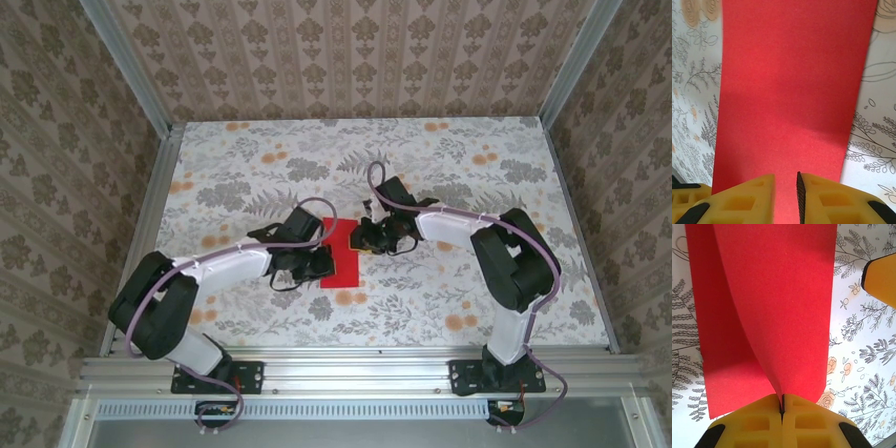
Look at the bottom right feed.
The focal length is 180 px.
[INFO] forward gap from the gripper tips along the gripper's axis to the paper at <777, 293>: 4.6 cm.
[INFO] end effector line-up move for the paper at <777, 293>: 0.3 cm left, then 4.6 cm up.
